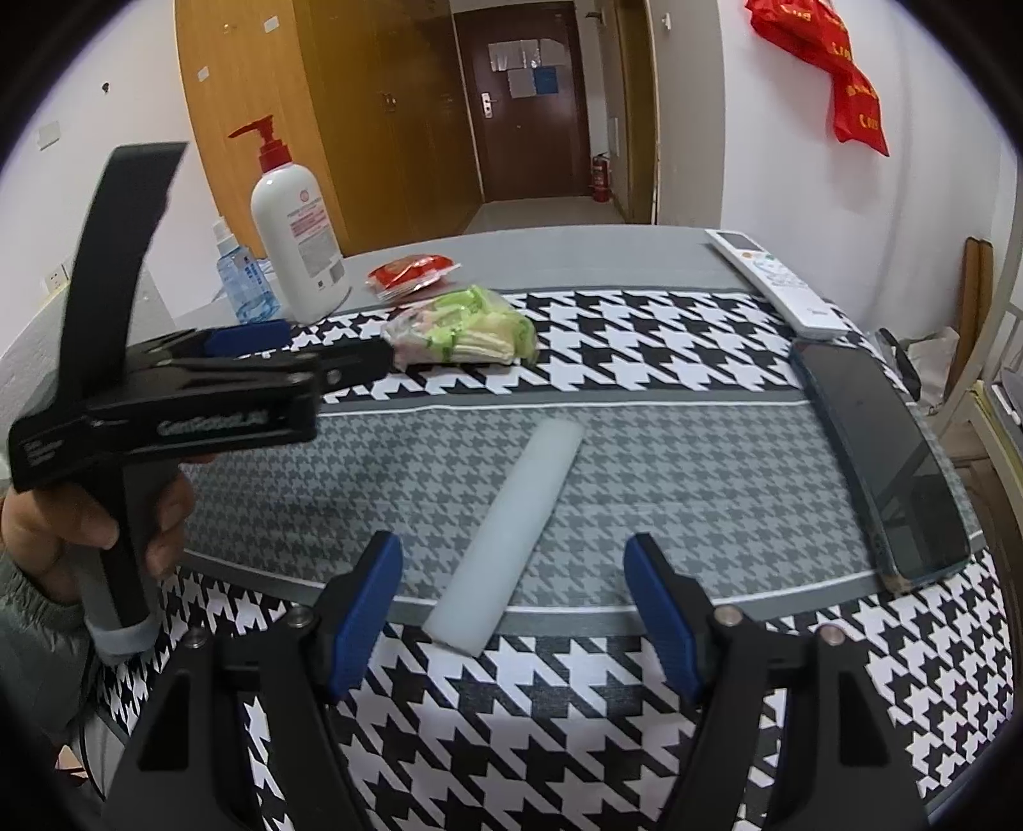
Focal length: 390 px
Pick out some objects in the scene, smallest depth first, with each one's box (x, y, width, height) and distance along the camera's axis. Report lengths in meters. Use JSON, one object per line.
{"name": "white cylindrical stick", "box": [424, 419, 160, 237], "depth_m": 0.125}
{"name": "white remote control", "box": [706, 229, 142, 111], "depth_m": 0.206}
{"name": "green snack package", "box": [382, 286, 155, 83], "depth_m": 0.212}
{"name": "white pump bottle", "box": [230, 116, 121, 207], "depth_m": 0.245}
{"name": "red snack packet", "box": [367, 254, 93, 48], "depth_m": 0.290}
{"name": "blue spray bottle", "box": [214, 217, 66, 107], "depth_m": 0.331}
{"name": "brown wooden door", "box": [455, 3, 135, 198], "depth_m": 2.836}
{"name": "red fire extinguisher", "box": [591, 154, 19, 49], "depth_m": 2.853}

